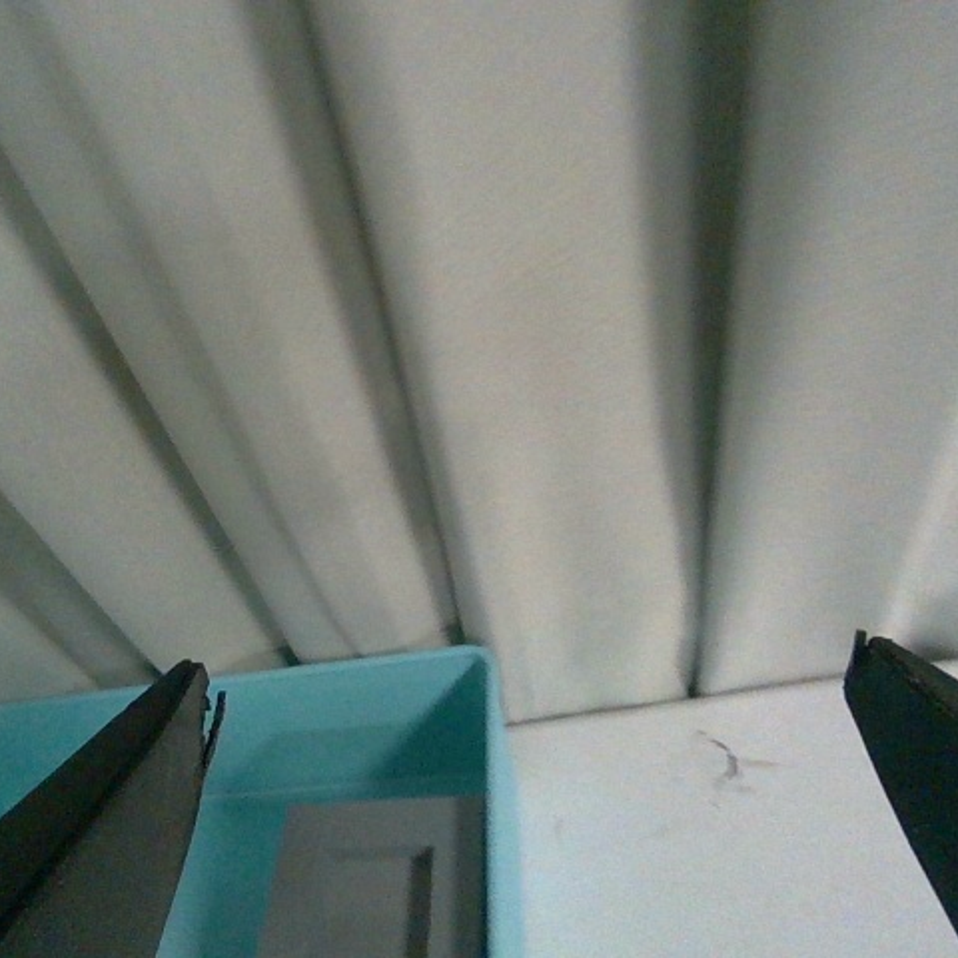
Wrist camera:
**On which side, left or right, of the fingers is the turquoise plastic bin seen at (398, 727)? Reply in plain English.**
Relative to my fingers, the turquoise plastic bin seen at (398, 727) is on my left.

**Based on the wrist camera, what up or down move of the end effector aligns it with the turquoise plastic bin seen at (398, 727)? Reply in plain English.**
Viewed through the wrist-mounted camera, the turquoise plastic bin seen at (398, 727) is displaced vertically from the gripper's boresight by 22.5 cm down.

**How much further along its pointing direction must the tool tip go to reach the level of the turquoise plastic bin seen at (398, 727)? Reply in plain English.**
The approach-axis offset between the TCP and the turquoise plastic bin seen at (398, 727) is 20.0 cm.

